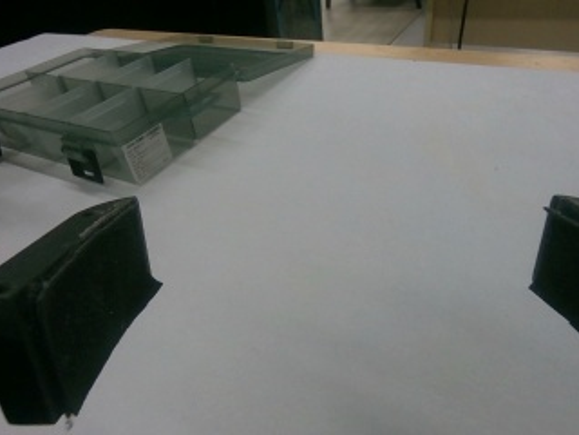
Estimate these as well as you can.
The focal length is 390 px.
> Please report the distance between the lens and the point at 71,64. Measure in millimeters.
About 383mm.
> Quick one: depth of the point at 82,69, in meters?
About 0.367m.
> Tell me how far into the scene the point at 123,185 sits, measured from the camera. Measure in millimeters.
About 285mm.
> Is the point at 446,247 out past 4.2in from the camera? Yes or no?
Yes.
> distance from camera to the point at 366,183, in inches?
About 9.9in.
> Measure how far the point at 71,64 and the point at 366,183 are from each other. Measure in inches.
About 12.4in.
